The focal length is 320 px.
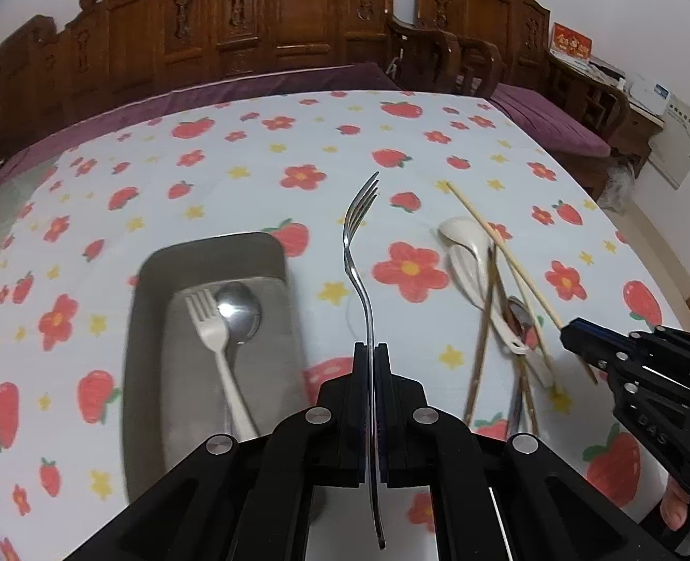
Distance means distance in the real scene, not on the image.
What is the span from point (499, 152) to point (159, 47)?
1254 mm

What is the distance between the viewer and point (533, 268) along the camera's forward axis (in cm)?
30.0

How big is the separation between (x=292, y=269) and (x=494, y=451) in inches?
9.58

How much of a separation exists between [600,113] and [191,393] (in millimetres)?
1501

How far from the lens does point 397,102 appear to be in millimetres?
546

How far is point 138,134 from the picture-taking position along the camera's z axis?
0.475m

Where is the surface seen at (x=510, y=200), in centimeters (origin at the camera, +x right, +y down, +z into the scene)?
(21.7, -10.6, 37.1)

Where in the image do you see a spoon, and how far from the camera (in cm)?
(239, 318), 23.6 cm

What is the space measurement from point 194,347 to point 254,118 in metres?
0.415

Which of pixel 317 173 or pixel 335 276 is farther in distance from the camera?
pixel 317 173

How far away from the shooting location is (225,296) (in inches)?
9.41

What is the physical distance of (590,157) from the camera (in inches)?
32.32

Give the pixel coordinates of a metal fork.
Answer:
(350,247)

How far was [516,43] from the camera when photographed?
0.994 meters

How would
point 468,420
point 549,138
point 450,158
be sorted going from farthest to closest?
point 549,138 → point 450,158 → point 468,420

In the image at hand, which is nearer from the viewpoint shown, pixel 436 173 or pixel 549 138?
pixel 436 173

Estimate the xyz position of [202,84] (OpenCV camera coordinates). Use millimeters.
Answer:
(-548, -716, 934)

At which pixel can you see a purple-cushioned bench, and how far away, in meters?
(553, 129), 0.770 meters

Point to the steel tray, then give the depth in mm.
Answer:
[136, 336], 191 mm

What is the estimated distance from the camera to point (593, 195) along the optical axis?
97.9 cm

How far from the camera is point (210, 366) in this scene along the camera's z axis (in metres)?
0.226
